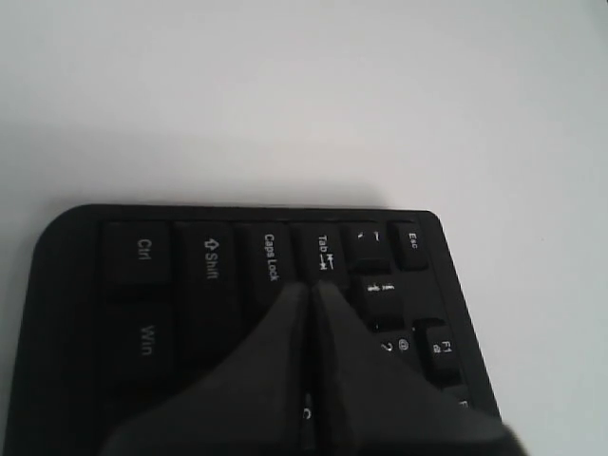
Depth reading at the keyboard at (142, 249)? 5.2 inches.
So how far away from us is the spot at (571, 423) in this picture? 7.7 inches.
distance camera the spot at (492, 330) 7.8 inches.
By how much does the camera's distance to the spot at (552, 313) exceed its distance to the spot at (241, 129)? 1.3 inches.
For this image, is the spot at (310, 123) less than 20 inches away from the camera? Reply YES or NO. YES.
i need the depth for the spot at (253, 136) 7.3 inches.
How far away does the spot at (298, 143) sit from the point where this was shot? 7.6 inches.
